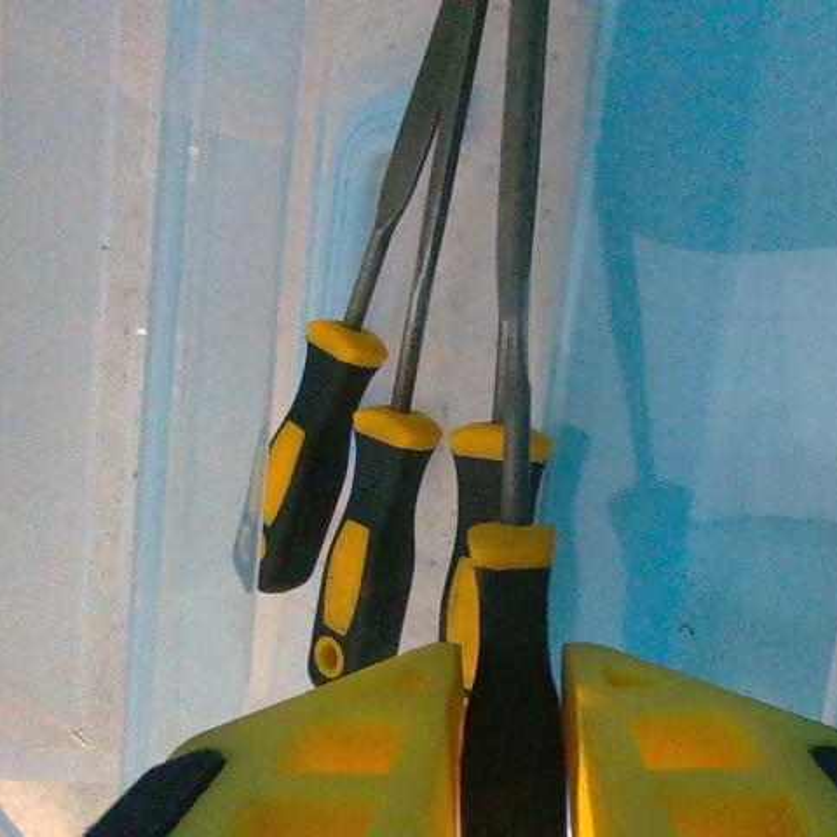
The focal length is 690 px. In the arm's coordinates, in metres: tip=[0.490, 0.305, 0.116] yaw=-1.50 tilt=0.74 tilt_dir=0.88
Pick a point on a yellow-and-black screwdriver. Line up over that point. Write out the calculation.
Yellow-and-black screwdriver: at (510, 593)
Where the gripper would land: (513, 679)
Error right in the picture ~ 0.003 m
Error up in the picture ~ 0.013 m
Picture right, in the arm's axes = (cos(yaw), sin(yaw)) = (cos(-1.50), sin(-1.50)) = (0.071, -0.997)
Picture up, in the arm's axes = (-sin(yaw), cos(yaw)) = (0.997, 0.071)
Move = error right * picture right + error up * picture up = 0.003 * (0.071, -0.997) + 0.013 * (0.997, 0.071) = (0.013, -0.002) m
Goal = tip + move = (0.490, 0.305) + (0.013, -0.002) = (0.503, 0.303) m
Length of the move = sqrt(0.013**2 + (-0.002)**2) = 0.013 m
Lined up before moving (within 0.02 m)? 0.013 < 0.02, so yes
